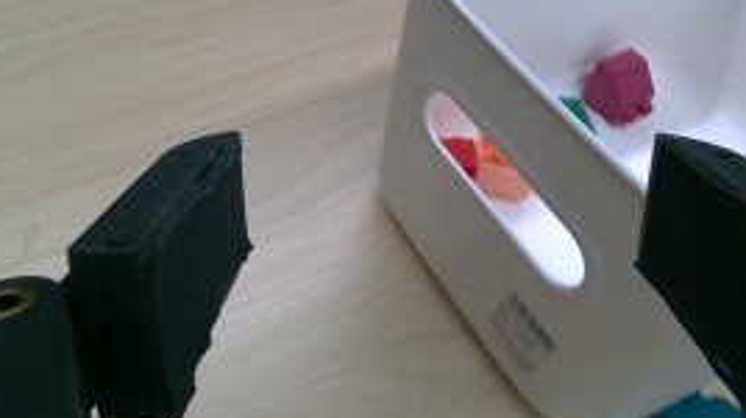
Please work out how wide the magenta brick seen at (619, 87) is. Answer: 3.9 cm
